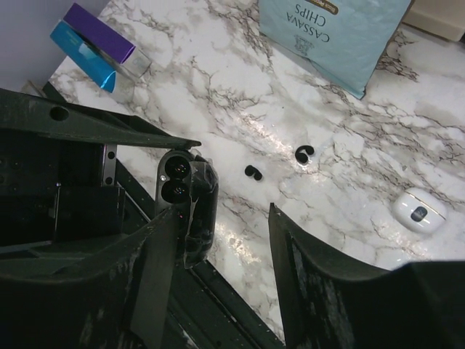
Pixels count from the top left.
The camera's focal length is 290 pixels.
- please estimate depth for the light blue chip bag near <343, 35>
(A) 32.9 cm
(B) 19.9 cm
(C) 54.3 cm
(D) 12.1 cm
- (A) 32.9 cm
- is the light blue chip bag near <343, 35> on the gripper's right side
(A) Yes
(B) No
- (A) Yes
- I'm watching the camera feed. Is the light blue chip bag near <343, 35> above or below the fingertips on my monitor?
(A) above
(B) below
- (A) above
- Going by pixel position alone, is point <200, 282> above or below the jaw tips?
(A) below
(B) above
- (A) below
